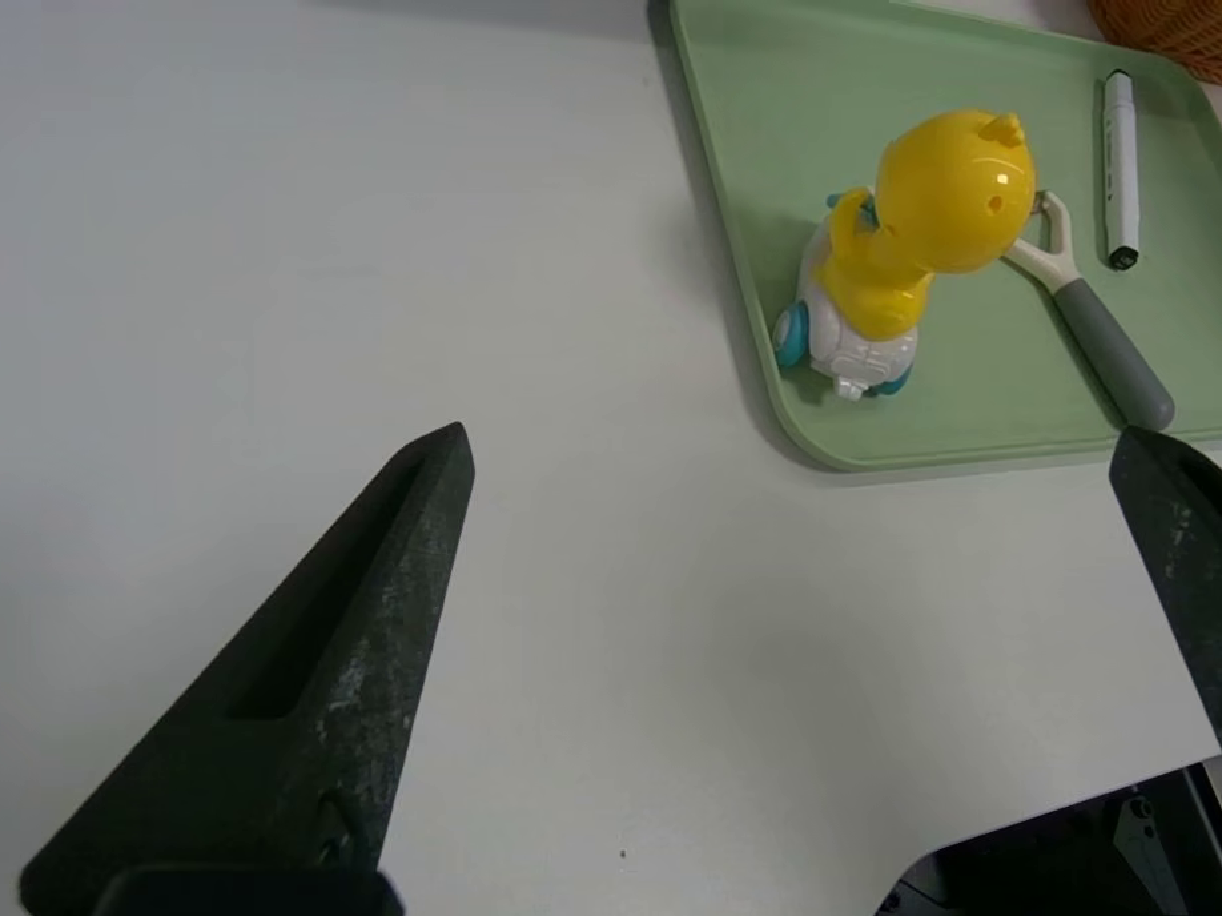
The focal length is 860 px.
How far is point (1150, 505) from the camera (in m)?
0.115
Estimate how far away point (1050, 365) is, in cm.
42.0
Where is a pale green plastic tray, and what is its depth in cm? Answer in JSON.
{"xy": [820, 75], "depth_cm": 43.8}
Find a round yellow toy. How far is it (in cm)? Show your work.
Position in the image: (939, 224)
Edge pixels: (810, 365), (1002, 114)
Span in pixels = sqrt((1002 - 810)^2 + (365 - 114)^2) = 316 px
Real span: about 11.1 cm
Depth = focal length * real span / span in pixels = 860 * 11.1 / 316 = 30.2 cm
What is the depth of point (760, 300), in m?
0.366
